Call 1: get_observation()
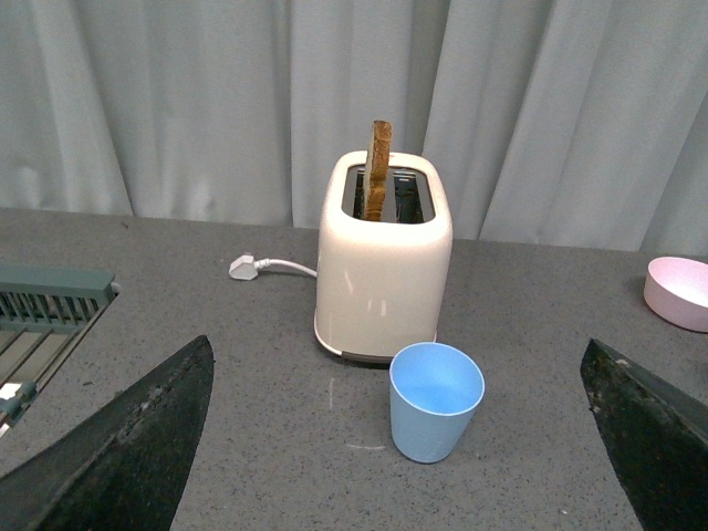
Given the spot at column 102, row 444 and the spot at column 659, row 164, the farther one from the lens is the spot at column 659, row 164.
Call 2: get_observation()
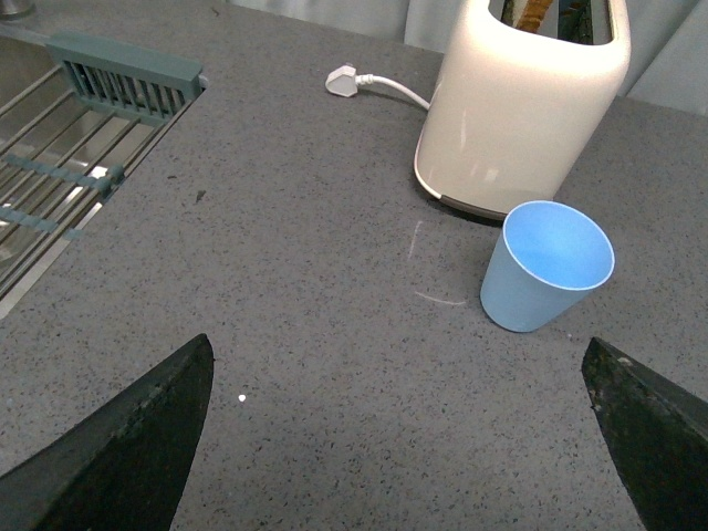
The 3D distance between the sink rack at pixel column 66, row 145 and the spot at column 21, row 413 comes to 36 cm.
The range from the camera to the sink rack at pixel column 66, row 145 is 52 cm.
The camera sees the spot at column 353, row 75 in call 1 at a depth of 60 cm.
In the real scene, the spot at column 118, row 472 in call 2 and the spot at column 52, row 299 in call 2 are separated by 33 cm, point to point.
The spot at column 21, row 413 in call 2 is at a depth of 28 cm.
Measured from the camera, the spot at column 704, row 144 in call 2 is 53 cm away.
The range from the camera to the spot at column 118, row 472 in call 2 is 7 cm.
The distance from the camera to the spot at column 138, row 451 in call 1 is 7 cm.
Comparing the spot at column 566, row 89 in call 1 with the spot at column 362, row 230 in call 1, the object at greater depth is the spot at column 566, row 89 in call 1.
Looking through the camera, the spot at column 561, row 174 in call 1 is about 65 cm away.
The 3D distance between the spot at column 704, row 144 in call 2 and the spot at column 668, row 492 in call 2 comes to 61 cm.
